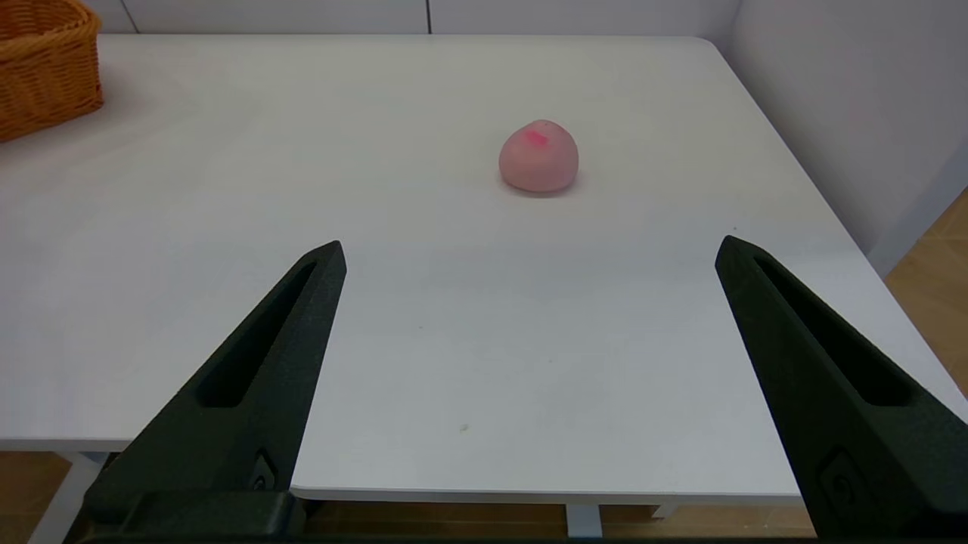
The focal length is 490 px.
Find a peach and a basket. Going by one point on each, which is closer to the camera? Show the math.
Peach: pixel (539, 156), depth ≈ 36.9 cm
Basket: pixel (45, 69), depth ≈ 43.6 cm
Depths: 36.9 < 43.6
Closer to the camera: peach
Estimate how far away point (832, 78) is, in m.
0.407
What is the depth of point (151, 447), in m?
0.067
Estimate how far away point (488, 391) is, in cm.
27.2
